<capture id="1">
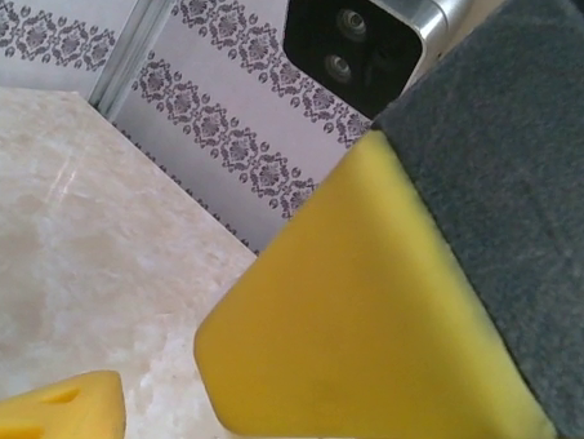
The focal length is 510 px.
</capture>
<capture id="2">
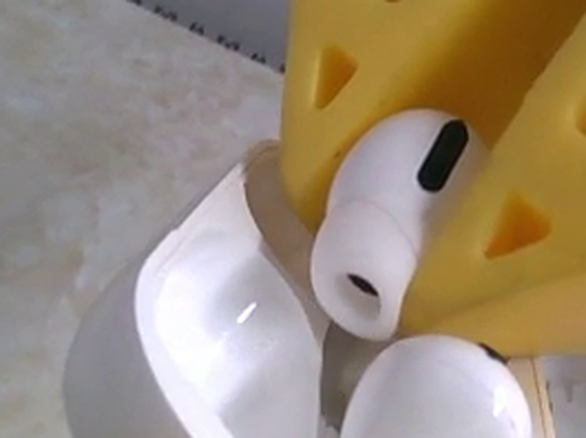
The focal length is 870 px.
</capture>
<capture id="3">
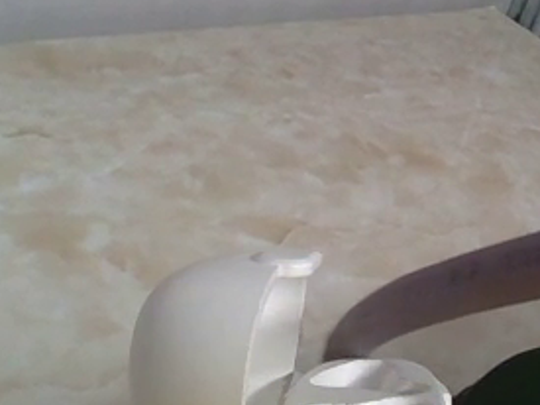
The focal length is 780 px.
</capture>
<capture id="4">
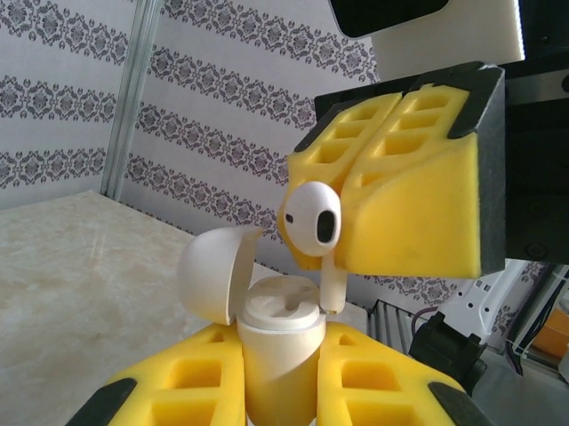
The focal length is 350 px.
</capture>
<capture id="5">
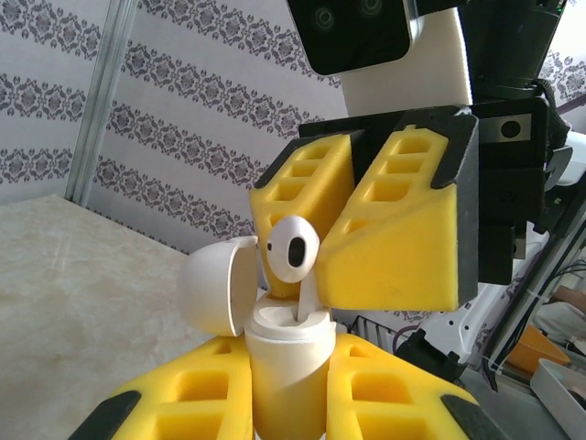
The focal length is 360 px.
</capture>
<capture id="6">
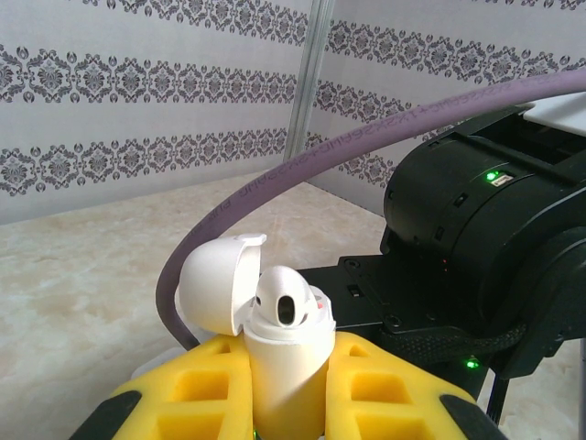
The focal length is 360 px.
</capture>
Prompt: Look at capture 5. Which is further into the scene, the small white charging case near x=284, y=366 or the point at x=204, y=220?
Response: The point at x=204, y=220

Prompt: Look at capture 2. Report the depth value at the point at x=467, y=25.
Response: 85mm

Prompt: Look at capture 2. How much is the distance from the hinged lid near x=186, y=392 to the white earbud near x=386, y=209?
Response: 27mm

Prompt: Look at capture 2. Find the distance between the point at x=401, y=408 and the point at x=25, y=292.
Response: 379mm

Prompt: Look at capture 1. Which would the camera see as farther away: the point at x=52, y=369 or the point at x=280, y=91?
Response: The point at x=280, y=91

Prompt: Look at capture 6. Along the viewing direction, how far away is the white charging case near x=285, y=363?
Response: 74mm

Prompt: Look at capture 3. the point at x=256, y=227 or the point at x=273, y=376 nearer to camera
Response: The point at x=273, y=376

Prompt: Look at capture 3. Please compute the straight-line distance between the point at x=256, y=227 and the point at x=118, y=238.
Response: 84mm

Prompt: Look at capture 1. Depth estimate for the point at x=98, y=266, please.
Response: 454mm

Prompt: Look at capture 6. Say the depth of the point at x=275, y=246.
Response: 601mm

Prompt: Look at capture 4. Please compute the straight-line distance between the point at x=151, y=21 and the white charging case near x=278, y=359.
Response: 905mm

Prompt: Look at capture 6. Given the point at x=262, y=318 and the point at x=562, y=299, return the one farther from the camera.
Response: The point at x=562, y=299

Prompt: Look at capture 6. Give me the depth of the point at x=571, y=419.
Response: 390mm

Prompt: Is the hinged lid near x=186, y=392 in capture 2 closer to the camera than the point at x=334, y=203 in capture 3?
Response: Yes

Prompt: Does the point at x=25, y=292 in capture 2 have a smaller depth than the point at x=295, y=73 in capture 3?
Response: Yes

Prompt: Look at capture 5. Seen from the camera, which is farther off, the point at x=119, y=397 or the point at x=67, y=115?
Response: The point at x=67, y=115

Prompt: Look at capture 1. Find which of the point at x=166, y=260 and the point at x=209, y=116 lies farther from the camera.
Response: The point at x=209, y=116

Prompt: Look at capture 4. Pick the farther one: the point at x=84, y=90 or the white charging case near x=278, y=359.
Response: The point at x=84, y=90

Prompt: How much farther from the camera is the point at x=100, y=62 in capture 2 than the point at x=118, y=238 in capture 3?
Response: 163mm

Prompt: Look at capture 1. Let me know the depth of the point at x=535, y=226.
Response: 55mm

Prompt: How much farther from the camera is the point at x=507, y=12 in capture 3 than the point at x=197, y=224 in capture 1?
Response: 302mm

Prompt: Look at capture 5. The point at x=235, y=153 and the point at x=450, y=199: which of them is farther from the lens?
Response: The point at x=235, y=153

